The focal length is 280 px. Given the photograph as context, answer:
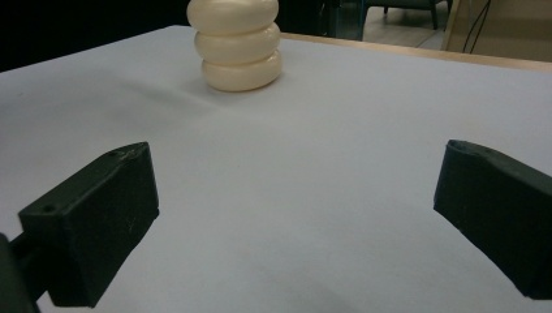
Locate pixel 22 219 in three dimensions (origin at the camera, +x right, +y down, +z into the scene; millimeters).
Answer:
(-49, 12, 54)

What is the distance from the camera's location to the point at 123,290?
151mm

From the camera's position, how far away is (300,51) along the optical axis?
0.444 meters

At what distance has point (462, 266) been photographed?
0.143 metres

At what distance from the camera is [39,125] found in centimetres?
31.3

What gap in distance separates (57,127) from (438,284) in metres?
0.373

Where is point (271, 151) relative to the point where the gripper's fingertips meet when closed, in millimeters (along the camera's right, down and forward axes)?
(-12, -10, 126)

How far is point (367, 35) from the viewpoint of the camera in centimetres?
290.9

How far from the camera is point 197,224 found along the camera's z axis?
18.2 cm

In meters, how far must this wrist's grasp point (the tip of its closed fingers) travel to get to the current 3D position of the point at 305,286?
0.067

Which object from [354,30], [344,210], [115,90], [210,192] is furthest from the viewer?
[354,30]

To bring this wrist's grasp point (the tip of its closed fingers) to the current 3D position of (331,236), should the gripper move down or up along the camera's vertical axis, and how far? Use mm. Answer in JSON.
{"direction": "down", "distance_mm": 40}

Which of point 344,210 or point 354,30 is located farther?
point 354,30

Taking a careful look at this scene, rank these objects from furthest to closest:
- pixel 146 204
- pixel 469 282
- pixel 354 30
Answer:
pixel 354 30 → pixel 469 282 → pixel 146 204

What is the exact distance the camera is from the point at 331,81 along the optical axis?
34.3 centimetres

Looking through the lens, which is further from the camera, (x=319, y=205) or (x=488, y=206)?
(x=319, y=205)

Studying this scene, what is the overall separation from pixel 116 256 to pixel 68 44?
31.39 inches

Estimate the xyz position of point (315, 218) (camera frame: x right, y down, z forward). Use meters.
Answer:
(0.025, 0.039, 0.178)

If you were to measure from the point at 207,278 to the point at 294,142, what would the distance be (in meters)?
0.133

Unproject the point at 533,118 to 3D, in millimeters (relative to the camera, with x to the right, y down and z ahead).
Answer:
(219, -32, 239)

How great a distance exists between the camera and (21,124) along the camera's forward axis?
1.052ft

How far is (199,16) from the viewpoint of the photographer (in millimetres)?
292

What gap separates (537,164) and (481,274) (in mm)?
111

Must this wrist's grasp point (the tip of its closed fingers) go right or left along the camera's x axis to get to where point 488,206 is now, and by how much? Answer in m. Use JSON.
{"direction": "right", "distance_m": 0.047}

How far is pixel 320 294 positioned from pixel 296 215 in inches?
2.04

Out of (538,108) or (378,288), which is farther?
(538,108)

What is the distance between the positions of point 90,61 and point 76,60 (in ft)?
0.137
